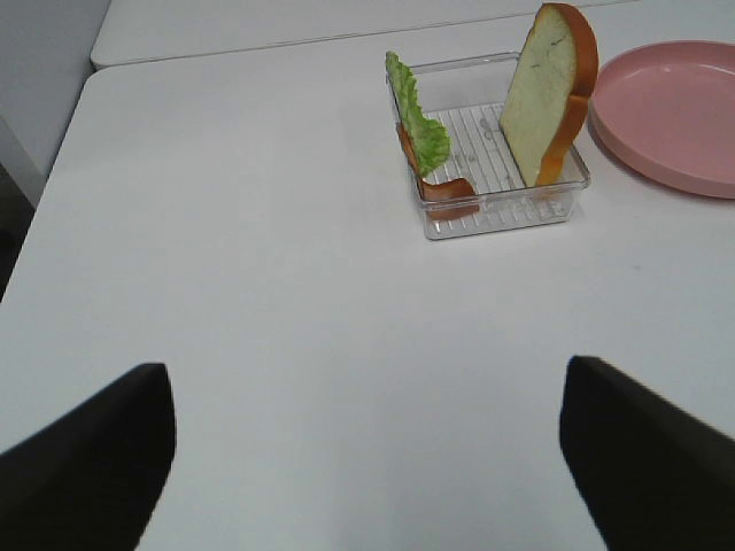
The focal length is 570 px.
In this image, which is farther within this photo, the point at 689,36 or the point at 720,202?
the point at 689,36

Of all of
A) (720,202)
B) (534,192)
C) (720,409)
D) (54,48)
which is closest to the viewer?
(720,409)

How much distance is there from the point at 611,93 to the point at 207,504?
1.653ft

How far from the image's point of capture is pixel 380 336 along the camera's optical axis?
414mm

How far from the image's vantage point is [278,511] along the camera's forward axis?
1.115ft

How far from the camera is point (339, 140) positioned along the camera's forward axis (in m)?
0.567

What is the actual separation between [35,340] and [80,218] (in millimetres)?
129

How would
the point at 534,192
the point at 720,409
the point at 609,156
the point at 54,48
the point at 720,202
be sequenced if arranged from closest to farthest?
the point at 720,409
the point at 534,192
the point at 720,202
the point at 609,156
the point at 54,48

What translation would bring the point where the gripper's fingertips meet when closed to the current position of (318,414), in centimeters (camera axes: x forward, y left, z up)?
(25.7, 3.1, -7.8)

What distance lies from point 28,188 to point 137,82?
0.174 m

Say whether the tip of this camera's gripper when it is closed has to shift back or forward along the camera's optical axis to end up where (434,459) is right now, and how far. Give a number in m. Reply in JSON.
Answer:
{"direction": "forward", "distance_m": 0.232}

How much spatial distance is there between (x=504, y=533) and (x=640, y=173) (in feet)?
1.099

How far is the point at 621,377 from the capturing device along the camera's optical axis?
107 millimetres

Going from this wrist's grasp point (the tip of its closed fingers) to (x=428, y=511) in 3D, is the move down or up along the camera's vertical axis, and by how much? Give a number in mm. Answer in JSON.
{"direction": "down", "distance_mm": 121}

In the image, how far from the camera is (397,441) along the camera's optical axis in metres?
0.362

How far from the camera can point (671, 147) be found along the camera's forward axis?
516mm

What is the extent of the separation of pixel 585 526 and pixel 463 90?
405mm

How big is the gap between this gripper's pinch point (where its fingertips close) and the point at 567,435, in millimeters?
43

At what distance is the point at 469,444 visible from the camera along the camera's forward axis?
35.7 centimetres

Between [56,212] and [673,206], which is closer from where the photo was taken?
[673,206]

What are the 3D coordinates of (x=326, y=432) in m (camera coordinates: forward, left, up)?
(0.370, 0.025, -0.118)

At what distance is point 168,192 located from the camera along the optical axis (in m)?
0.534

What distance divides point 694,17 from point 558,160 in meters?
0.366

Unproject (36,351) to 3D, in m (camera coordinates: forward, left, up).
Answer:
(0.427, 0.246, -0.076)

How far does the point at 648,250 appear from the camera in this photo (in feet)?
1.472

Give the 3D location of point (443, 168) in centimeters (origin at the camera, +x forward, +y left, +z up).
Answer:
(52.8, -7.3, 7.7)

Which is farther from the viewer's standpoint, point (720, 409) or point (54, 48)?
point (54, 48)
